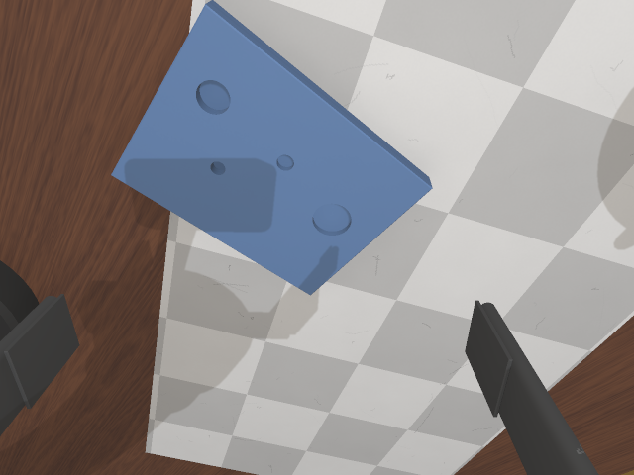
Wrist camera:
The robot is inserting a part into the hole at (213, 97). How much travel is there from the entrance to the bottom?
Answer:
About 0.5 centimetres
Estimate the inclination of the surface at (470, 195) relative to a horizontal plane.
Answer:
About 0 degrees
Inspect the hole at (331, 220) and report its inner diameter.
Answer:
About 1.7 centimetres
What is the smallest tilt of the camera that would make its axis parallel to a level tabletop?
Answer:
About 53 degrees
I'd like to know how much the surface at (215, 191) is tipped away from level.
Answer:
About 0 degrees
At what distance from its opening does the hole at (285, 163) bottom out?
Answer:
About 0.3 centimetres
